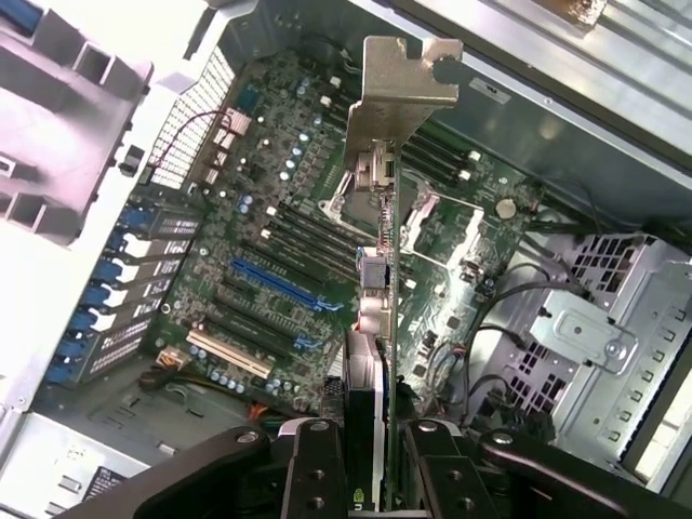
> Is the drive cage @ (589, 324) less than 20 cm out from the lens?
no
> Looking at this photo, is the surface at (474, 144) farther from the camera than the surface at (678, 267)?
yes
> Next, the distance between the motherboard @ (270, 233) and the surface at (474, 144).
The distance from the motherboard @ (270, 233) to the surface at (474, 144) is 21.2 cm.
> distance from camera to the motherboard @ (270, 233)?
The depth of the motherboard @ (270, 233) is 40.3 cm.
